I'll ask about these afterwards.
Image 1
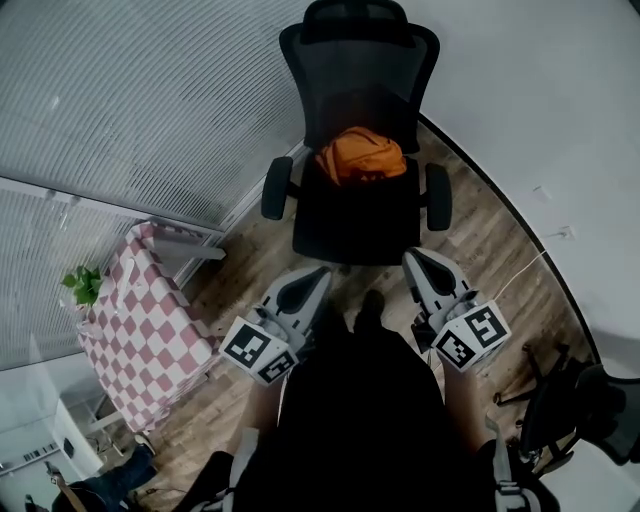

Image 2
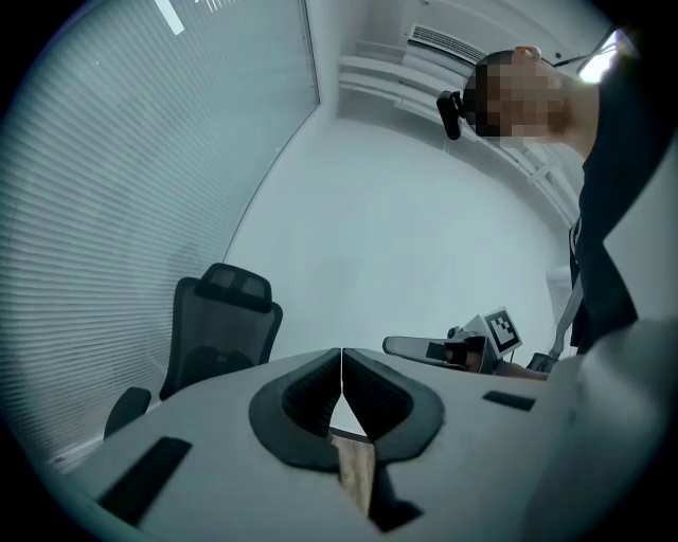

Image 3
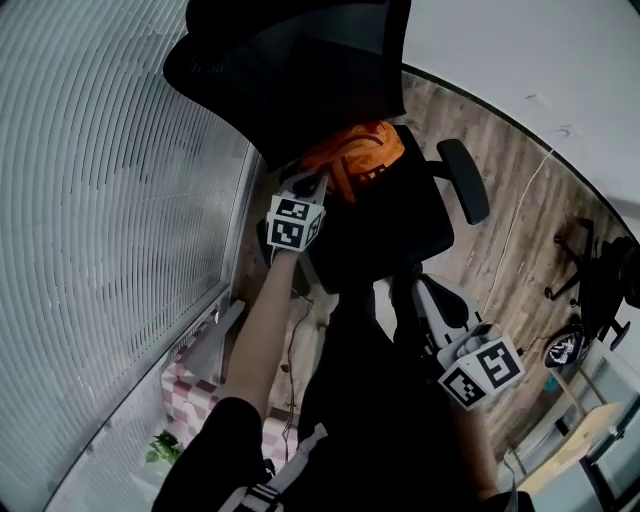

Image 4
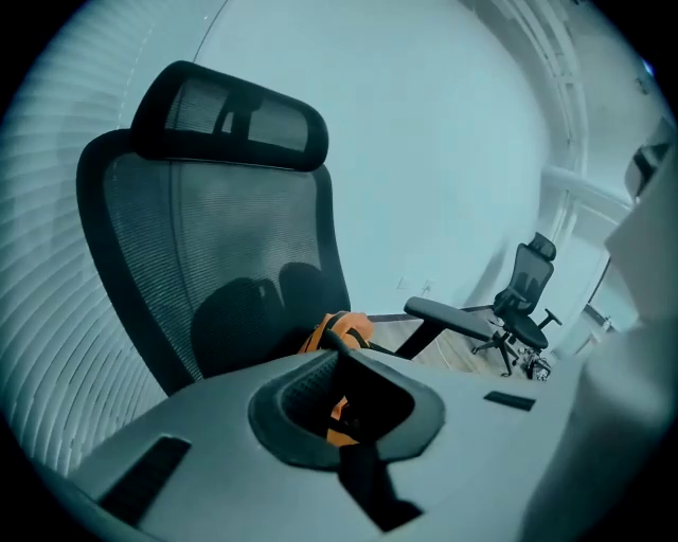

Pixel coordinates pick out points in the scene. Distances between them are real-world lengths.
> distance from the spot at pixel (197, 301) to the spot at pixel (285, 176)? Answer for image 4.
11.5 inches
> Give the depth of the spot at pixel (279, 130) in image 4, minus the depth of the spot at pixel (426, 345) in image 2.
2.8 inches
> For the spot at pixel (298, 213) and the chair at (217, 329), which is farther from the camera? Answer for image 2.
The spot at pixel (298, 213)
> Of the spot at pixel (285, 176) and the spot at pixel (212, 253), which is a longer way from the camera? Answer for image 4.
The spot at pixel (285, 176)
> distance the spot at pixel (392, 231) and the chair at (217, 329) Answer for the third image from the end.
45.1 inches
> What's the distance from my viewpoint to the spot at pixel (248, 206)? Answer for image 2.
32.9 inches
